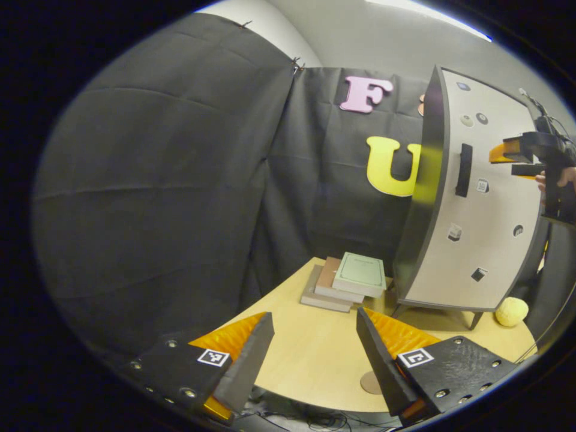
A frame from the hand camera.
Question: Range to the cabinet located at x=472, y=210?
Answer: 11.4 inches, roughly.

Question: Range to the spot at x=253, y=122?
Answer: 32.6 inches, roughly.

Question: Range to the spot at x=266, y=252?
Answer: 40.6 inches, roughly.

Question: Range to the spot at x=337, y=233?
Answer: 35.0 inches, roughly.

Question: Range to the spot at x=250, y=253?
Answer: 39.8 inches, roughly.

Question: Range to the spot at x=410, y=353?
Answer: 2.2 inches, roughly.

